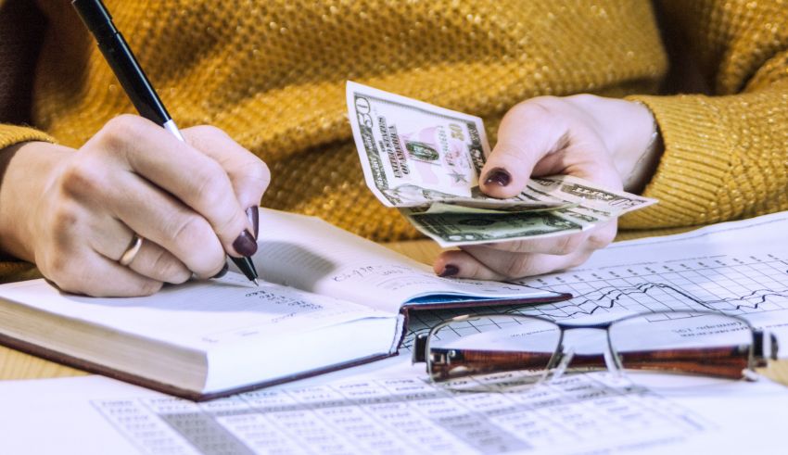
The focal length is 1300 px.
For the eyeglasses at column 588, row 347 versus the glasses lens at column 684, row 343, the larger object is the eyeglasses.
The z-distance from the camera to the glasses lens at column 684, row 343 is 49.7 centimetres.
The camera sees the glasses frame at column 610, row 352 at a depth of 48.4 centimetres.
